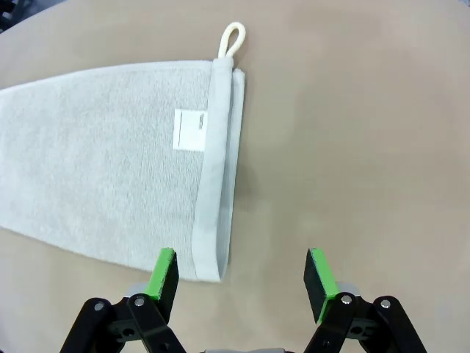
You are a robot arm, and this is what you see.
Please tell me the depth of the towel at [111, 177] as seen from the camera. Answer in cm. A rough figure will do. 22
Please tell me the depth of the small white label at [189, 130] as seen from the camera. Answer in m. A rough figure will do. 0.21
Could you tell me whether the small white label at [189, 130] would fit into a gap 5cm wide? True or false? true
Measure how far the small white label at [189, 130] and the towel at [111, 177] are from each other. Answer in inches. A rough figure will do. 3
